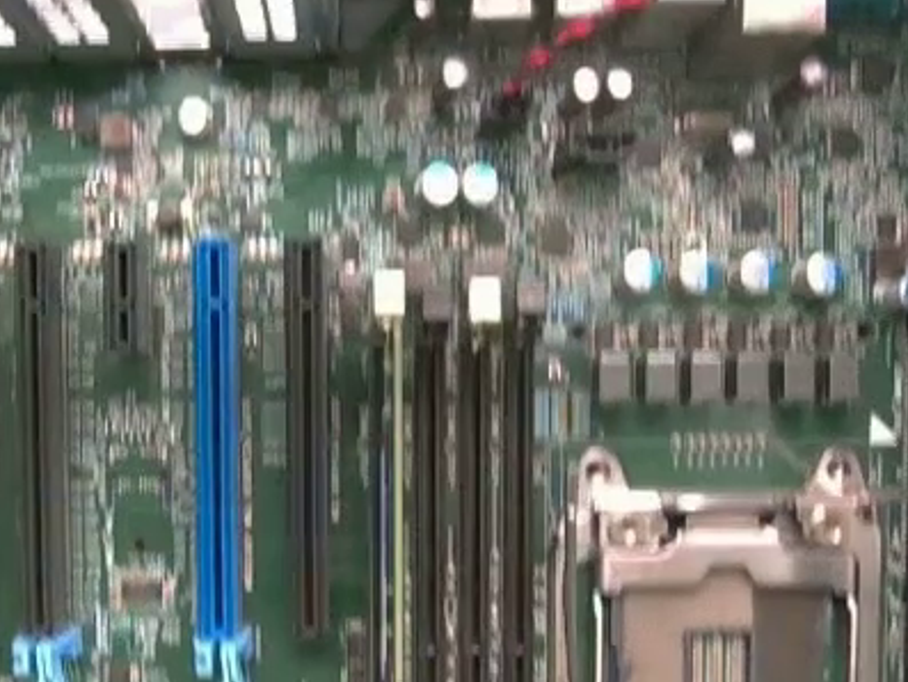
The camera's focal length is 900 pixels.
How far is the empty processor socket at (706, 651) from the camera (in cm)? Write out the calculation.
True size ≈ 6.8 cm
Edges: (590, 653), (878, 650)
Apparent size = sqrt((878 - 590)^2 + (653 - 650)^2) = 288 px
Depth = focal length * true size / apparent size = 900 * 6.8 / 288 = 21.2 cm
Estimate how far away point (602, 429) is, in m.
0.209
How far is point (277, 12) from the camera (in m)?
0.184
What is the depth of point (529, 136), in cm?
20.7
